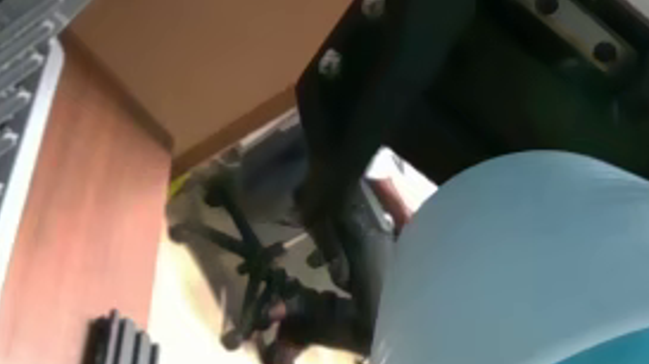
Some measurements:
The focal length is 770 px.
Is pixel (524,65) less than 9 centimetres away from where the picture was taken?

no

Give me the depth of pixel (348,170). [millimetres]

I'd say 164 millimetres.

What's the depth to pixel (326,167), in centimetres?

I'd say 16.7 centimetres.

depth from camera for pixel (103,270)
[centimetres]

Estimated at 71.3 centimetres.

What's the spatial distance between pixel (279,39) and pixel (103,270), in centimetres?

It's about 35.5 centimetres.

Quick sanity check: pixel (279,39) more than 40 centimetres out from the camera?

yes

